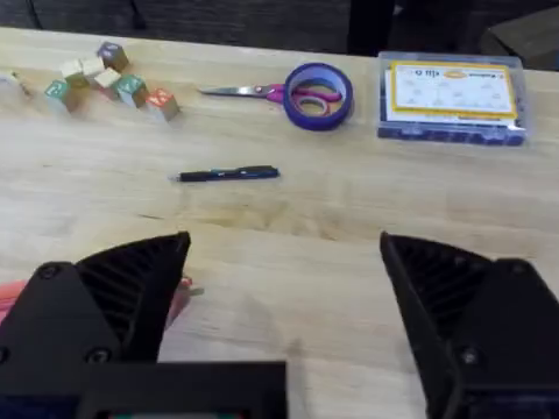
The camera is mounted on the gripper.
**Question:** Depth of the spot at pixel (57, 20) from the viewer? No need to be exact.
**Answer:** From where the picture was taken, the spot at pixel (57, 20) is about 85 in away.

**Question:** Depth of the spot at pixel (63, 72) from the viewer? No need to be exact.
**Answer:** From where the picture was taken, the spot at pixel (63, 72) is about 25 in away.

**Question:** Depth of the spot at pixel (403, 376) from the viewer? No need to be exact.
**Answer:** From where the picture was taken, the spot at pixel (403, 376) is about 17 in away.

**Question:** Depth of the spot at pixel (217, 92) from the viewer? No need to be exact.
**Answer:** From where the picture was taken, the spot at pixel (217, 92) is about 25 in away.

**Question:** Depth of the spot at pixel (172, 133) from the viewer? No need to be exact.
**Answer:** From where the picture was taken, the spot at pixel (172, 133) is about 24 in away.

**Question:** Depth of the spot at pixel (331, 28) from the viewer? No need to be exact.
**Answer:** From where the picture was taken, the spot at pixel (331, 28) is about 80 in away.

